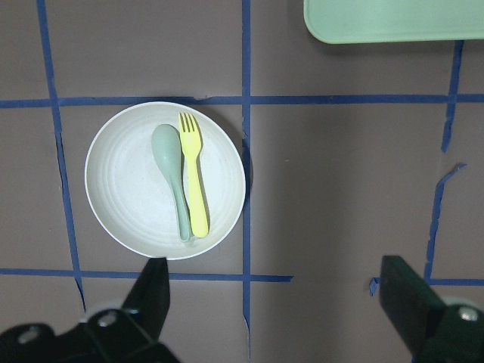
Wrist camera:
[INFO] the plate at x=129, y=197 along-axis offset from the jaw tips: 29 centimeters.
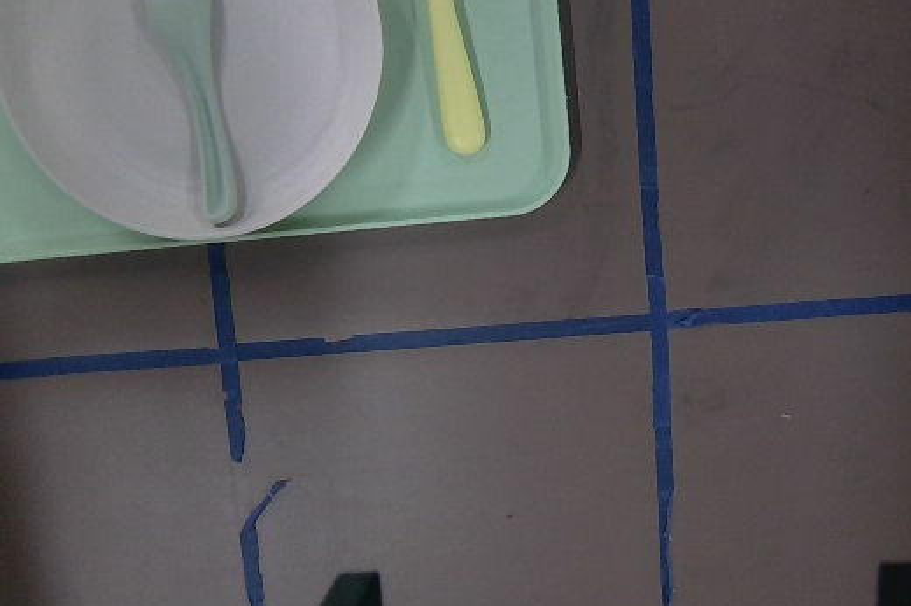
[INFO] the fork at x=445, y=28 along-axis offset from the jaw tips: 29 centimeters.
